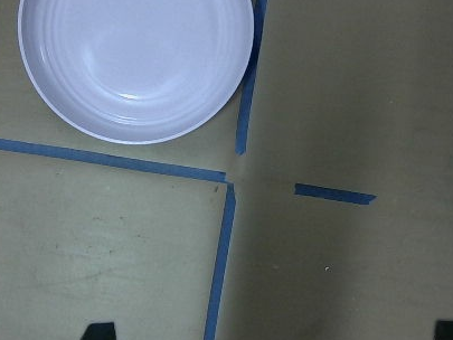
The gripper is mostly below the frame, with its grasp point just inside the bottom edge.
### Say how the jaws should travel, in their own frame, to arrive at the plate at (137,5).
Move the gripper 0.102 meters left, 0.145 meters up and 0.315 meters forward.

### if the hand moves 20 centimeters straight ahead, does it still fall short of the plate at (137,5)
yes

